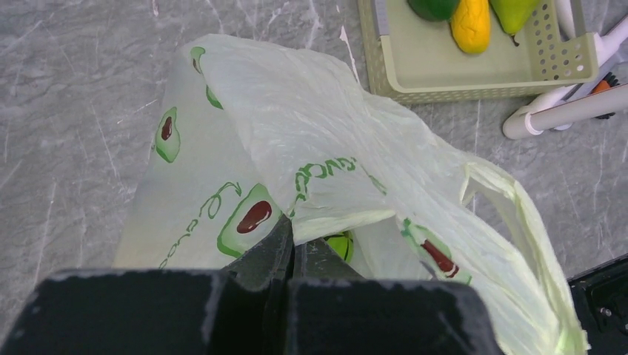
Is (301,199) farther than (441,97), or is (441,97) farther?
(441,97)

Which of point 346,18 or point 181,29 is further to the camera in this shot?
point 346,18

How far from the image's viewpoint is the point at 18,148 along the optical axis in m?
0.336

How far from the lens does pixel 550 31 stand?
449 mm

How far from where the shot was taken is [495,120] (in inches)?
18.34

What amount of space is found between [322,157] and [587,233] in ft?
1.787

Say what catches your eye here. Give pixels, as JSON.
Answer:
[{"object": "film", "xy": [318, 148]}]

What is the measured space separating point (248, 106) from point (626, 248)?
64.3 centimetres

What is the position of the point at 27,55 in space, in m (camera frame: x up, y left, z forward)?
(0.135, 0.311, 0.344)

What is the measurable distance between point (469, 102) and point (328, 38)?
222mm

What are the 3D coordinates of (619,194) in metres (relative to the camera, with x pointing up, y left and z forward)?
(-0.023, -0.489, 0.504)

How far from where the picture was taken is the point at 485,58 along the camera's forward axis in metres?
0.466

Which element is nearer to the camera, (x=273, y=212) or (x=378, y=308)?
(x=378, y=308)

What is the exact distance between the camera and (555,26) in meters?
0.441

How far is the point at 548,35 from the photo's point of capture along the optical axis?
45.2 cm

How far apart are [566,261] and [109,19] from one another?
69.5 centimetres

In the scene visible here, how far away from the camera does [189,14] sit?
0.384 m

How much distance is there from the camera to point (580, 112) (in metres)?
0.356
